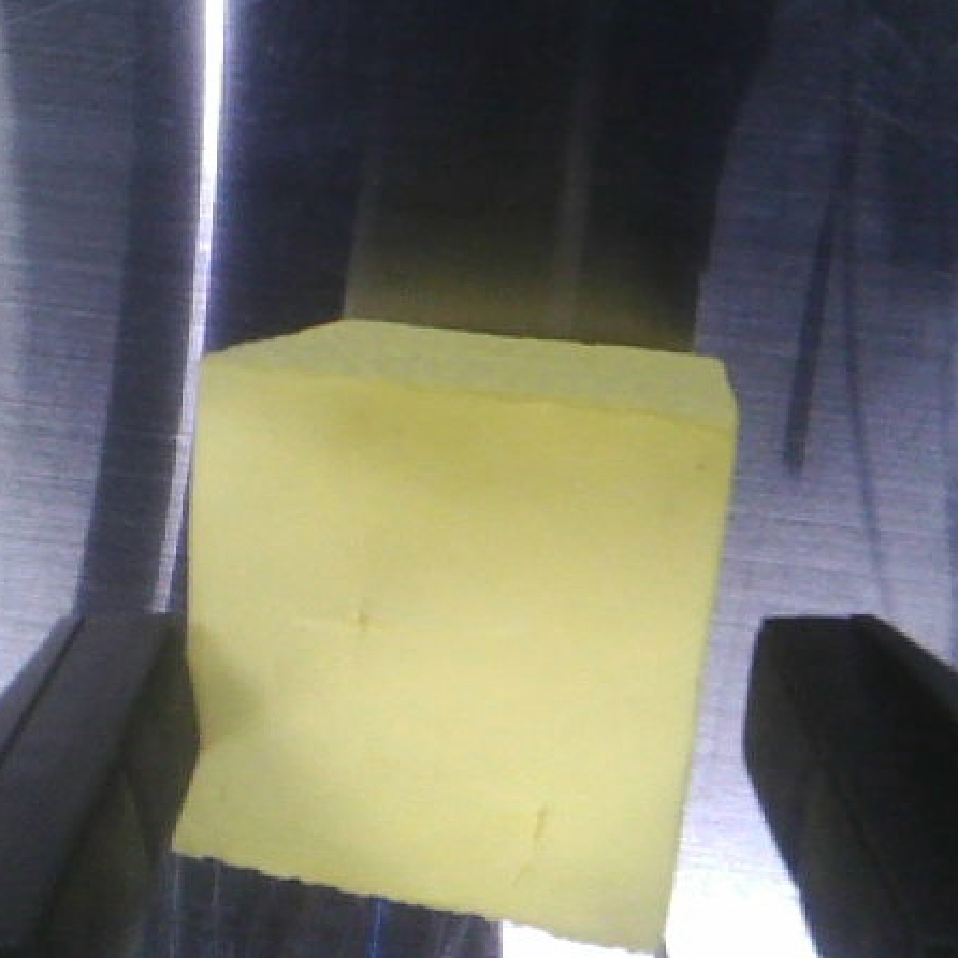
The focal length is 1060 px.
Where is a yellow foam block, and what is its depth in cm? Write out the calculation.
Pixel: (458, 529)
Opposite edges: (189, 590), (700, 657)
Apparent span = sqrt((700 - 189)^2 + (657 - 590)^2) = 515 px
Actual span: about 5.2 cm
Distance = focal length * actual span / apparent span = 1060 * 5.2 / 515 = 10.7 cm
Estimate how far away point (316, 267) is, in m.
0.175
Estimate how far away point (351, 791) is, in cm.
11.0
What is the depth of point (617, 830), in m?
0.108
